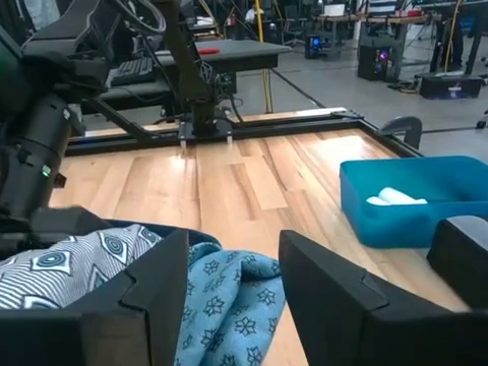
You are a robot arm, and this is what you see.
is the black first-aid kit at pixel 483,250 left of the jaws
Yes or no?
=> no
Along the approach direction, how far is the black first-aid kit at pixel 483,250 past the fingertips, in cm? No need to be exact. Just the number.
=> 17
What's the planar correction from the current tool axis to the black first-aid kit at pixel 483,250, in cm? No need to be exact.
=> 24 right / 11 down
